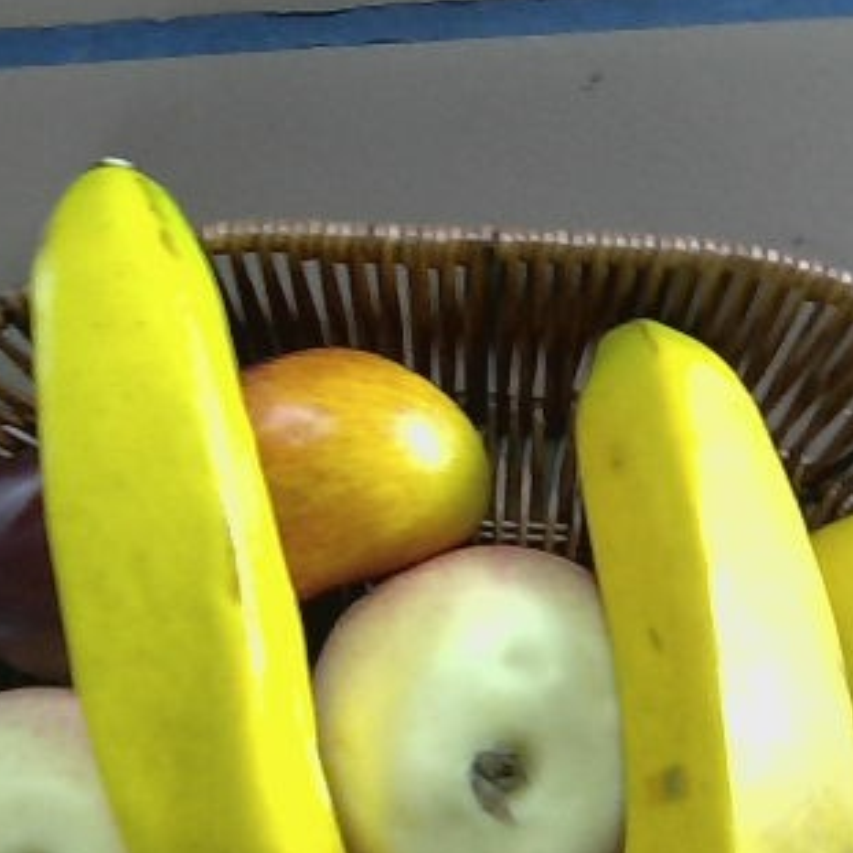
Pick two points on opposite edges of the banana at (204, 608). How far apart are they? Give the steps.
Actual span ≈ 4.0 cm
Opposite edges: (70, 636), (291, 591)
Apparent span = √((291 − 70)² + (636 − 591)²) = 226 px
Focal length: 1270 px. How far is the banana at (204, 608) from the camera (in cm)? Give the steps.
Distance from the camera = focal length × actual span / apparent span = 1270 × 4.0 / 226 = 22.5 cm
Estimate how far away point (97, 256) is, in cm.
24.0
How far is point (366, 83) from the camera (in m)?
0.32
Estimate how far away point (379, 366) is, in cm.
27.7
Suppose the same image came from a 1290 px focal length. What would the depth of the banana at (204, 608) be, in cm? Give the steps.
Distance from the camera = focal length × actual span / apparent span = 1290 × 4.0 / 226 = 22.8 cm
